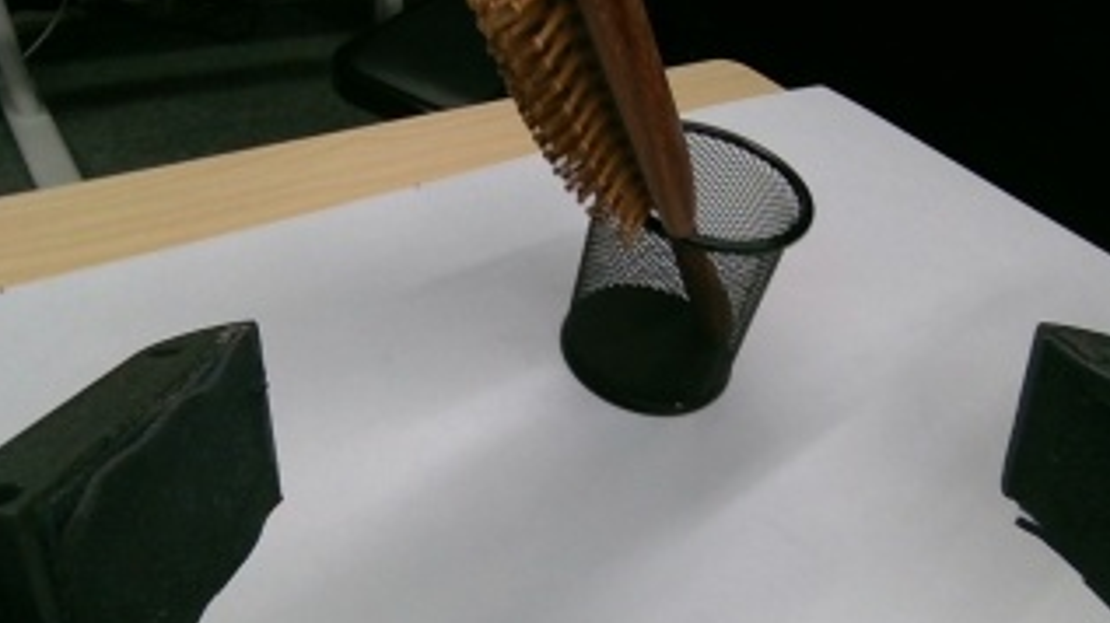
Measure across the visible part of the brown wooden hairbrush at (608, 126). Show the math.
Physical span ≈ 3.9 cm
Edge pixels: (542, 149), (675, 105)
Apparent span = √((675 - 542)² + (149 - 105)²) = 140 px
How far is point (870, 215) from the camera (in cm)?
50.4
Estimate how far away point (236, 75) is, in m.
1.714
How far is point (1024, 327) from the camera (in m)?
0.447
